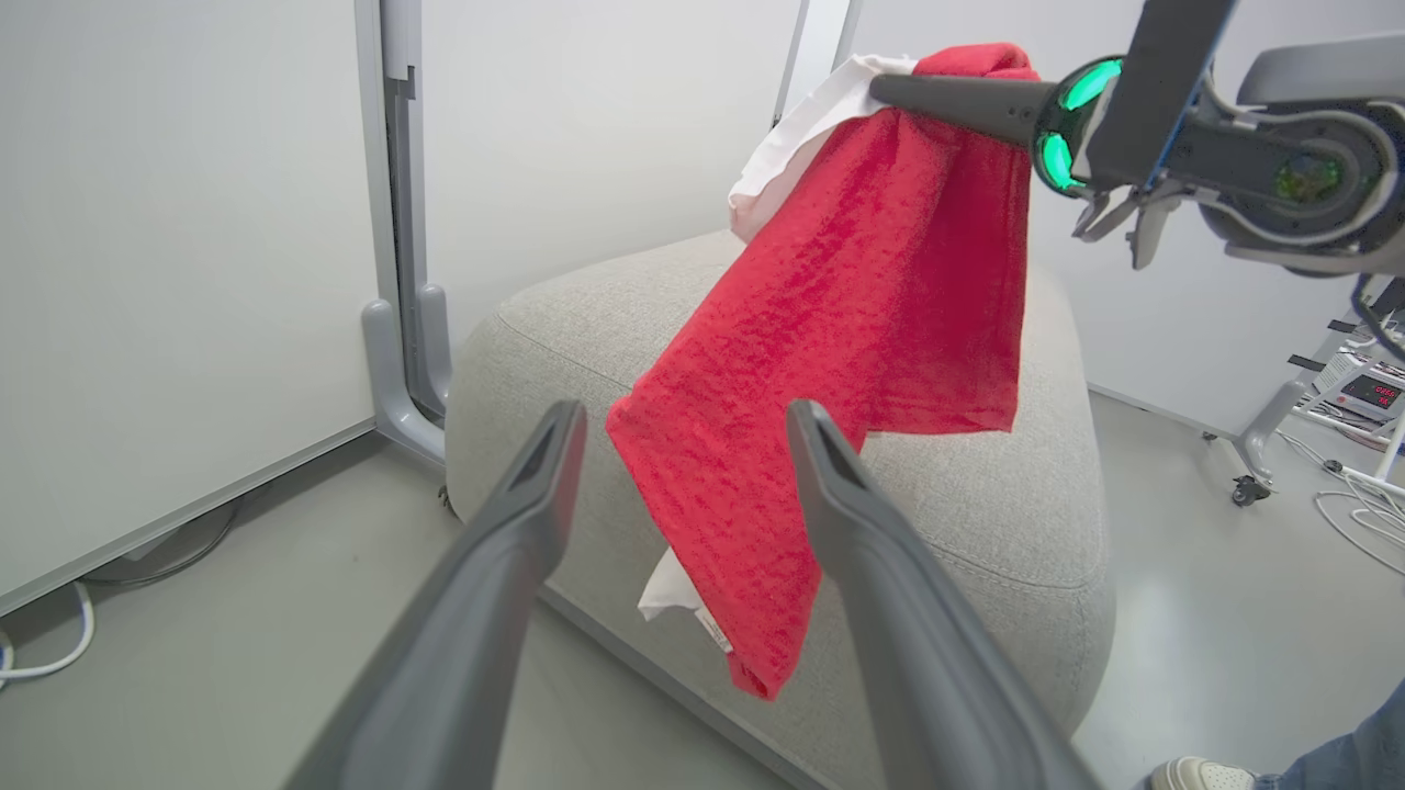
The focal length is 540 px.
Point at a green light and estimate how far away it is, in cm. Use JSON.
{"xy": [1056, 155], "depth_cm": 19.6}
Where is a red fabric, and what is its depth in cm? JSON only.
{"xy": [861, 316], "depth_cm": 23.3}
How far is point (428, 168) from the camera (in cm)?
64.0
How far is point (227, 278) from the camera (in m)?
0.493
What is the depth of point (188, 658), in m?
0.485
